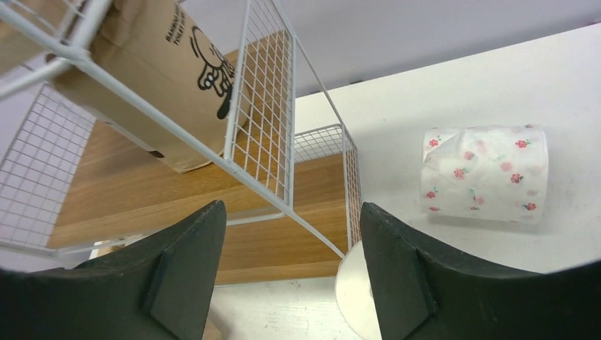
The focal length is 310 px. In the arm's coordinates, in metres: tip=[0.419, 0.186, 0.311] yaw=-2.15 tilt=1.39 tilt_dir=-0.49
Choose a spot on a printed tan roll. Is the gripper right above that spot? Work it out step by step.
Printed tan roll: pixel (151, 46)
Spot straight below the gripper: (399, 287)
Gap right in the image ≈ -0.074 m
Gap up in the image ≈ 0.101 m
Image right, in the arm's axes = (cos(yaw), sin(yaw)) = (cos(-2.15), sin(-2.15)) = (-0.547, -0.837)
Image up, in the arm's axes = (-sin(yaw), cos(yaw)) = (0.837, -0.547)
Move = gap right · image right + gap up · image up = -0.074 · (-0.547, -0.837) + 0.101 · (0.837, -0.547) = (0.125, 0.007) m
New position = tip + move = (0.419, 0.186) + (0.125, 0.007) = (0.544, 0.193) m
Distance to move = √(0.125² + 0.007²) = 0.125 m
Lined up (within 0.02 m)? 0.125 ≥ 0.02, so no
